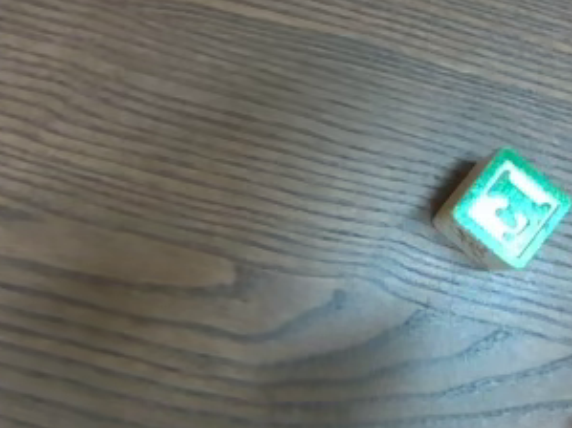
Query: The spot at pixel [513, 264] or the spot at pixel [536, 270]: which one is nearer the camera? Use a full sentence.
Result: When the spot at pixel [513, 264] and the spot at pixel [536, 270] are compared by distance to the camera, the closer is the spot at pixel [513, 264].
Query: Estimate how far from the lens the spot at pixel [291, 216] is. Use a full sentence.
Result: From the viewpoint of this photo, the spot at pixel [291, 216] is 8.9 in away.
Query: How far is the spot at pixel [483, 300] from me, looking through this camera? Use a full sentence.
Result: The distance from the camera to the spot at pixel [483, 300] is 8.7 in.
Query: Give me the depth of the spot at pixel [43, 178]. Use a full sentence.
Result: The spot at pixel [43, 178] appears at a camera distance of 9.1 in.
